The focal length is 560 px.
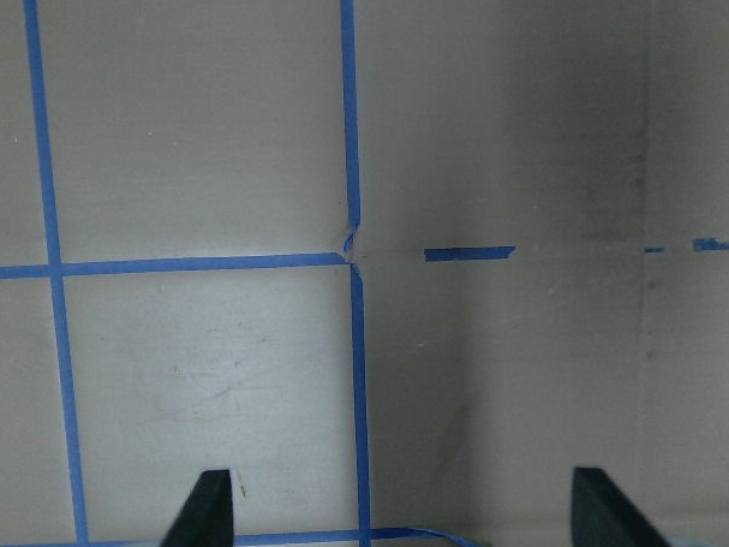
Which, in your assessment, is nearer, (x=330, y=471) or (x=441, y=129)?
(x=441, y=129)

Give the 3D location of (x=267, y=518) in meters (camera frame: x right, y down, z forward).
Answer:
(-0.084, 0.212, 0.480)

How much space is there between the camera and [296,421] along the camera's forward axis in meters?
0.47

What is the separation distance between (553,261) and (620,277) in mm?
59

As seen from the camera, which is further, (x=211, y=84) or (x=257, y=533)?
(x=257, y=533)

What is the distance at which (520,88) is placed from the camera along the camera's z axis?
442 millimetres

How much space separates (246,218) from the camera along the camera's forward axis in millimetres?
447

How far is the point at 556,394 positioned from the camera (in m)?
0.47

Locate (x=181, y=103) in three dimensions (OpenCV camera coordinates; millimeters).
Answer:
(-143, -133, 435)

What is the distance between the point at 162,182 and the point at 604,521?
0.40m

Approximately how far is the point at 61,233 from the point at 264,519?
11.51 inches

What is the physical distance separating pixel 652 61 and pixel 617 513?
42.8 centimetres

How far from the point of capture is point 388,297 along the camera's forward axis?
0.46 meters

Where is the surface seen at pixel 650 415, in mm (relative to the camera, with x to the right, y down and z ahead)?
(246, 122, 479)

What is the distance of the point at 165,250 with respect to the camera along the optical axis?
0.45 m

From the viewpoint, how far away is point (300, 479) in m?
0.48

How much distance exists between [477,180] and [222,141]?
0.676 feet

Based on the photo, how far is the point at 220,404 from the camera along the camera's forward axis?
0.47 m

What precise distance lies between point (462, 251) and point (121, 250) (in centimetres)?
27.7

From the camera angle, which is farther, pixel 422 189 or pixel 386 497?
pixel 386 497

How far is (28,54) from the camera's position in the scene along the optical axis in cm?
42.6
